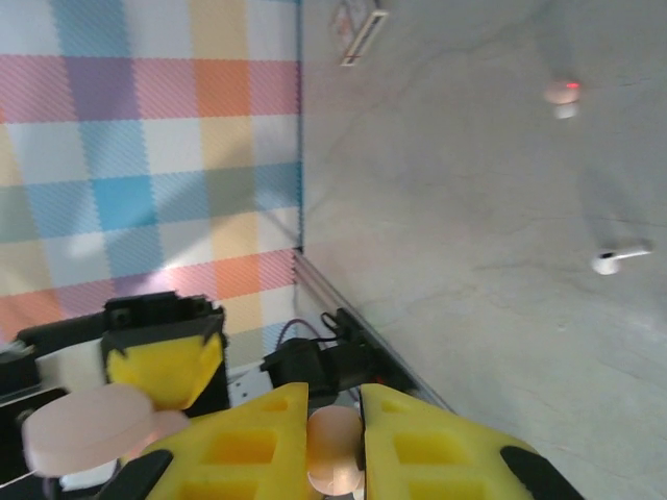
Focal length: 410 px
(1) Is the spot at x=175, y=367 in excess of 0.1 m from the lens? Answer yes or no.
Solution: Yes
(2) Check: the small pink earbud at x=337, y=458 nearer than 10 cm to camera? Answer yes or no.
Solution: Yes
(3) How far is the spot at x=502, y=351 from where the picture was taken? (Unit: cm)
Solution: 36.1 cm.
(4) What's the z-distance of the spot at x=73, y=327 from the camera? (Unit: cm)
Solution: Approximately 28.9 cm.
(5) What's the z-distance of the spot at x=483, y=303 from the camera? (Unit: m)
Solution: It's 0.373 m away.
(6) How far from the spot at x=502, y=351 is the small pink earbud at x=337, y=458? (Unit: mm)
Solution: 322 mm
